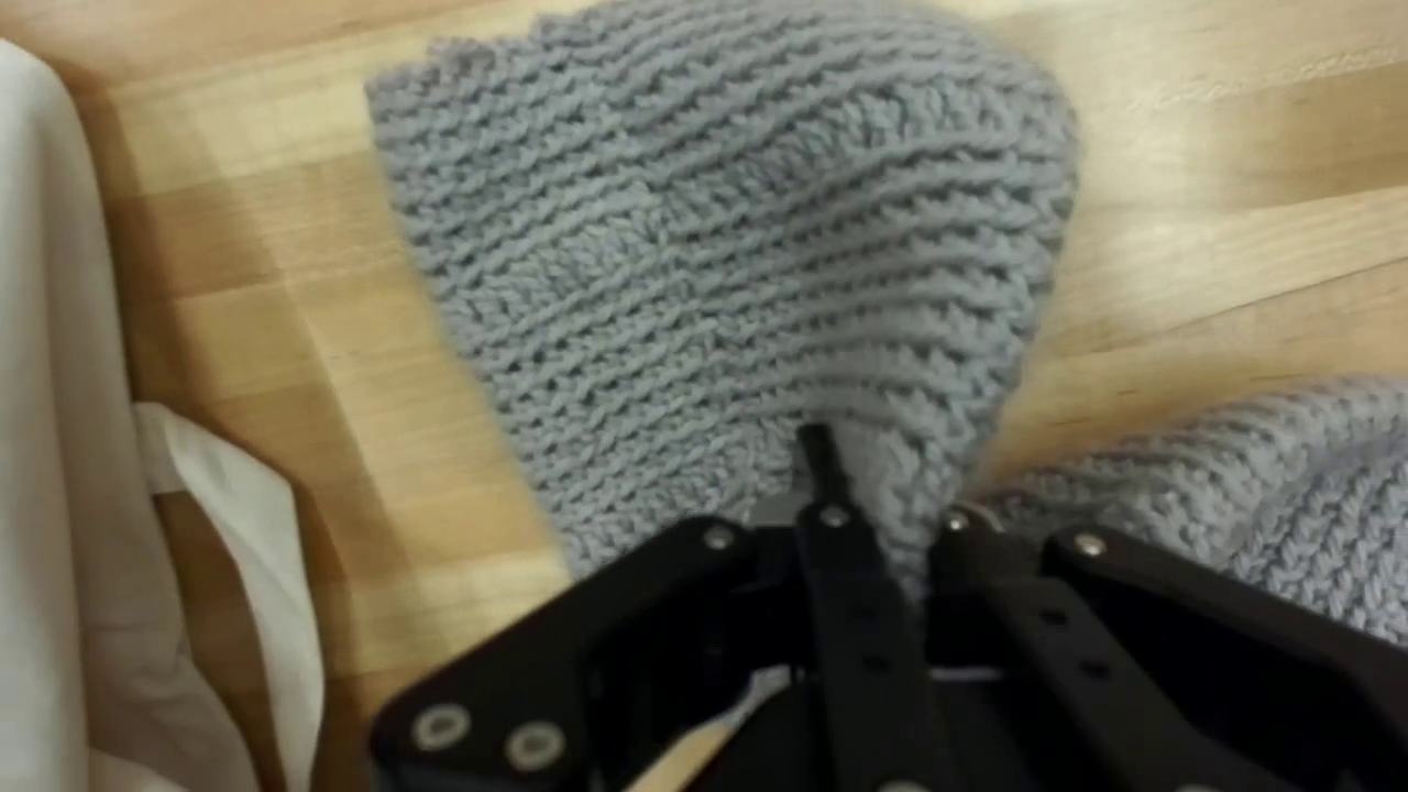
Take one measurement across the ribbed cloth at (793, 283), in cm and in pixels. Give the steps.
Physical size ≈ 12.7 cm
Edges: (429, 288), (1051, 280)
Size in pixels = √((1051 − 429)² + (288 − 280)²) = 622 px
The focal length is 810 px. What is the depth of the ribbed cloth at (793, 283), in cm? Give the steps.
Distance = focal length × physical size / size in pixels = 810 × 12.7 / 622 = 16.5 cm
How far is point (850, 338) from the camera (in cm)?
15.2
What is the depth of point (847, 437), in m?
0.149
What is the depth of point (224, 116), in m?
0.199
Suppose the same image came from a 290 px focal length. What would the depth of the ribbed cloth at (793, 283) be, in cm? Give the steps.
Distance = focal length × physical size / size in pixels = 290 × 12.7 / 622 = 5.9 cm
